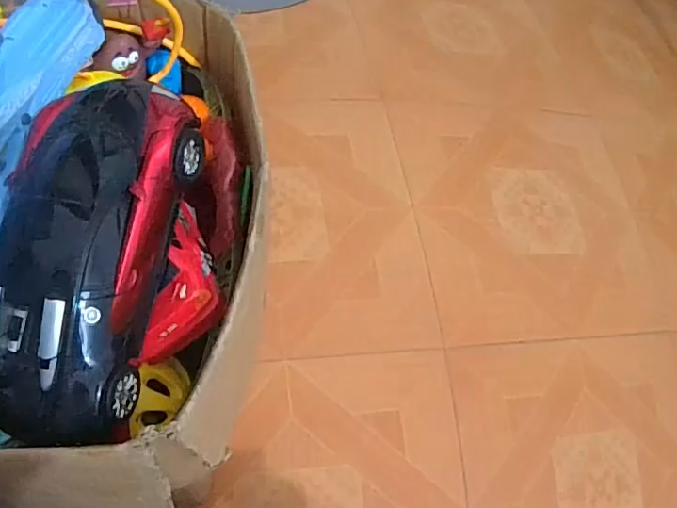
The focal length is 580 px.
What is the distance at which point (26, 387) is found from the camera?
371 mm

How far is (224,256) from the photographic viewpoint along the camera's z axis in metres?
0.479

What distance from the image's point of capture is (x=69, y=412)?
37.1 cm

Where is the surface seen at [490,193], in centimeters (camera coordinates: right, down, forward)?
(27.4, -11.4, 102.0)

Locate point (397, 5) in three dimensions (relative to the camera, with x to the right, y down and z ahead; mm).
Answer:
(156, -569, 1246)

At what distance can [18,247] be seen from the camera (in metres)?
0.402

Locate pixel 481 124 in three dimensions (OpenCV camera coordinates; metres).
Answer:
(0.279, -0.253, 1.084)

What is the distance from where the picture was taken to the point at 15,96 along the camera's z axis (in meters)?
0.420

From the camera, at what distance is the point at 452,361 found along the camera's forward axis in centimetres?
87.1

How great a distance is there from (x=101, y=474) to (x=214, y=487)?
1.290 ft

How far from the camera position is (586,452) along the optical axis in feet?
2.775

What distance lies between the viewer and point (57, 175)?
1.398 feet

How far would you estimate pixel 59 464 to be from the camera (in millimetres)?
345
